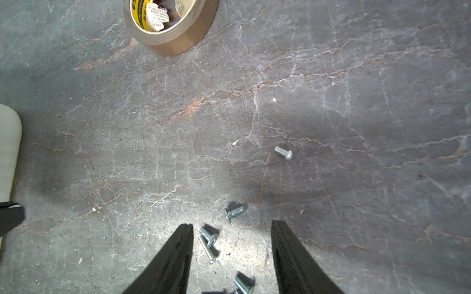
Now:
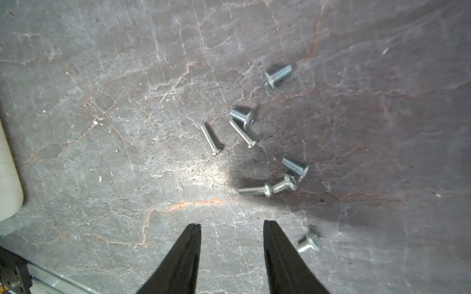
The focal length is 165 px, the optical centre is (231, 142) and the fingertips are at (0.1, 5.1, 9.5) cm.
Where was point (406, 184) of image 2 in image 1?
out of view
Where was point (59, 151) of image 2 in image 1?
[52, 226]
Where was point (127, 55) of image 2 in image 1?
[135, 167]
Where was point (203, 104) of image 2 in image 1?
[182, 216]
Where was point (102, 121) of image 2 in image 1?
[100, 209]
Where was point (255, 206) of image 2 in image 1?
out of view
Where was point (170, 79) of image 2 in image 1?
[161, 192]
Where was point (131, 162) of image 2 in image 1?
[113, 251]
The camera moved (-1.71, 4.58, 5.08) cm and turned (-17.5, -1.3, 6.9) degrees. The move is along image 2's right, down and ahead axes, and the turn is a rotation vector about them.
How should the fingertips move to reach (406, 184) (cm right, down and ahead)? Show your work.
Same point in image 1: out of view, so can't triangulate
Depth by eye ≈ 9.2 cm
Right of the camera = (x - centre x) · depth / focal length = (406 - 231) · 9.2 / 165 = 9.8 cm
Down from the camera = (y - centre y) · depth / focal length = (184 - 142) · 9.2 / 165 = 2.3 cm
Offset = (right, down, depth) - fingertips = (9.8, 2.3, 9.2) - (0.1, 5.1, 9.5) = (9.7, -2.8, -0.3) cm
Between the fingers? no
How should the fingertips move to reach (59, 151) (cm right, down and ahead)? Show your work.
Same point in image 1: (52, 226)
Lens distortion: small, but non-square pixels can throw off triangulation
Depth by eye ≈ 17.9 cm
Right of the camera = (x - centre x) · depth / focal length = (59 - 231) · 17.9 / 165 = -18.7 cm
Down from the camera = (y - centre y) · depth / focal length = (151 - 142) · 17.9 / 165 = 1.0 cm
Offset = (right, down, depth) - fingertips = (-18.7, 1.0, 17.9) - (0.1, 5.1, 9.5) = (-18.8, -4.1, 8.4) cm
Between the fingers? no
